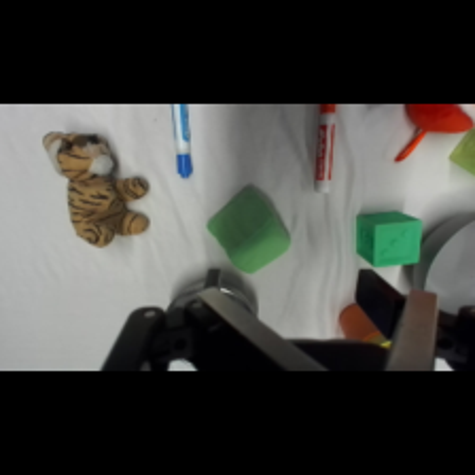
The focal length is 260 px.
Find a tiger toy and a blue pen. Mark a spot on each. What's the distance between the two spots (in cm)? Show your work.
Tiger toy: at (96, 187), depth: about 30.3 cm
Blue pen: at (183, 141), depth: about 31.5 cm
Gap in the image plane: about 11.7 cm
Depth gap = 31.5 - 30.3 = 1.2 cm
Straight-line distance = sqrt(gap in the image plane^2 + depth gap^2) = sqrt(11.7^2 + 1.2^2) = 11.8 cm
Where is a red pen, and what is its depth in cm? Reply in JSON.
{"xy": [323, 147], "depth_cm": 31.2}
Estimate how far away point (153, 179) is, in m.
0.340
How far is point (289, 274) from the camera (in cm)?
37.9
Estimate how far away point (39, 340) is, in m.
0.418
